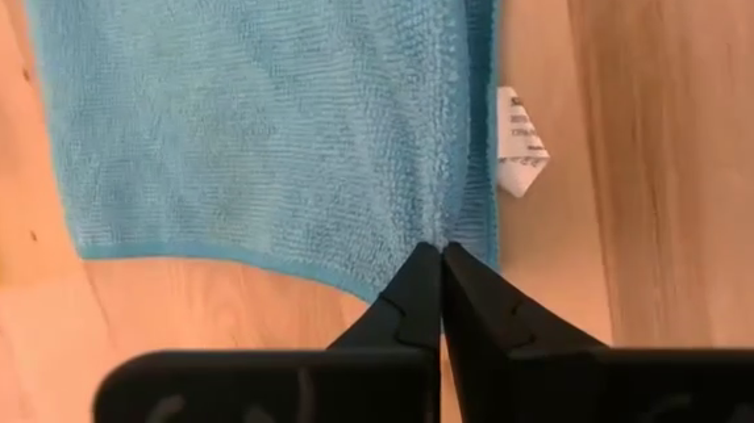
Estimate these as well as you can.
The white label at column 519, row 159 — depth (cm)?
12.8 centimeters
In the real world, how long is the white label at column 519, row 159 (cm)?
2.7 centimeters
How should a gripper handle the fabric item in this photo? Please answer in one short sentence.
Pinch a fold or edge of the soft cloth firmly and lift it slowly so that it does not slip.
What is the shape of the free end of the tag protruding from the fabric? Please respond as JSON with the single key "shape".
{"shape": "pointed"}
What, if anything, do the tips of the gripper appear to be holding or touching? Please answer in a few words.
A blue cloth
